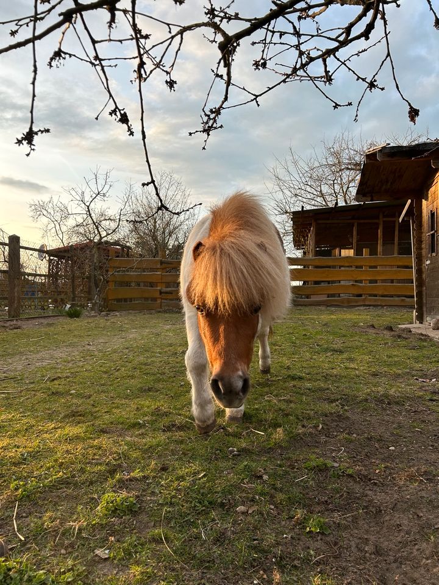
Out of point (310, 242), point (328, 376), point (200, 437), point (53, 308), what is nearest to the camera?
point (200, 437)

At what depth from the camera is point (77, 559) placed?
58.2 inches

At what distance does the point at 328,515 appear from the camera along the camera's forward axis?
70.5 inches

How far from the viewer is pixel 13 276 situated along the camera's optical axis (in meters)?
9.30

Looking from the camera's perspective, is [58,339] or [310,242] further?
[310,242]

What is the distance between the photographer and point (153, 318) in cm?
1080

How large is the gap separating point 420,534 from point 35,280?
10946 millimetres

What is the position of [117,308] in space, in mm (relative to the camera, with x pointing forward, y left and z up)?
(13039, 3694, -566)

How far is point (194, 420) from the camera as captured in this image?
2816 millimetres

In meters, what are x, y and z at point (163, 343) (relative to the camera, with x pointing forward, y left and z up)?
(6.34, 0.99, -0.90)

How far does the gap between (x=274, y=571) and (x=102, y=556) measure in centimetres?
72

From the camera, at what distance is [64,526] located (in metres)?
1.67

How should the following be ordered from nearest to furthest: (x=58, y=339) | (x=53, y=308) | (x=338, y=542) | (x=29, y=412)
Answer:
1. (x=338, y=542)
2. (x=29, y=412)
3. (x=58, y=339)
4. (x=53, y=308)

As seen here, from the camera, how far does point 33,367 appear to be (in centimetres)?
466

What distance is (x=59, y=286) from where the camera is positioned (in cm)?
1180

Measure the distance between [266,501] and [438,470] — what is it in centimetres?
113

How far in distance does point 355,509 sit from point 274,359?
10.5ft

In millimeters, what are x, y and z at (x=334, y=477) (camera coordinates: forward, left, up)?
(2115, -678, -1092)

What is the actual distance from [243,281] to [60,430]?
1.83m

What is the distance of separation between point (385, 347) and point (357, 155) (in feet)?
66.3

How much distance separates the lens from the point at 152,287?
13.3 meters

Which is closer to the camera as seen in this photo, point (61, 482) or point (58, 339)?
point (61, 482)

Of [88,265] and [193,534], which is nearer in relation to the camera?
[193,534]
